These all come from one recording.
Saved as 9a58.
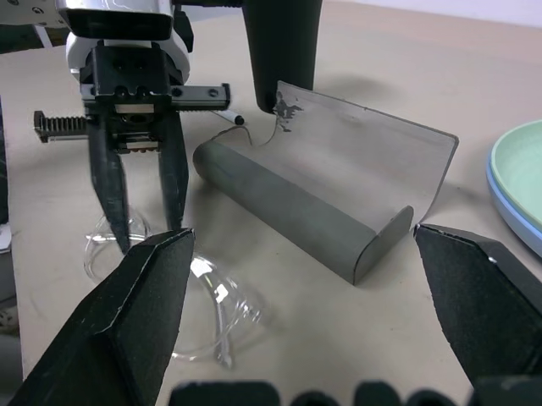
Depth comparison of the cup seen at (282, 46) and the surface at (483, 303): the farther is the cup seen at (282, 46).
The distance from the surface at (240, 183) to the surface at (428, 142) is 11.4 cm.
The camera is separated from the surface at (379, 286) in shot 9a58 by 17.9 cm.
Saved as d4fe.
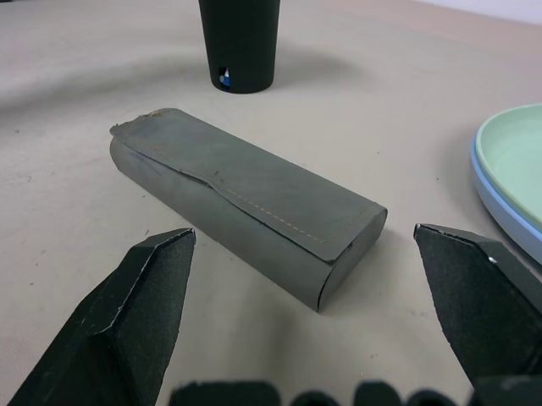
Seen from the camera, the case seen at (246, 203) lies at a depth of 14.7 cm.
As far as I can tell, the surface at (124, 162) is 18.9 cm from the camera.
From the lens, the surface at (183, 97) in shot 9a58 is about 18.1 cm away.
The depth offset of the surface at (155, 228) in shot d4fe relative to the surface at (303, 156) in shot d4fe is -4.2 cm.
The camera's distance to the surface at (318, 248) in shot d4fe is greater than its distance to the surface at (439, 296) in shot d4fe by 3.9 cm.
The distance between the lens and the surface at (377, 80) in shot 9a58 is 37.3 cm.
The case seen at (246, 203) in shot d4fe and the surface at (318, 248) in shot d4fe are 3.8 cm apart.
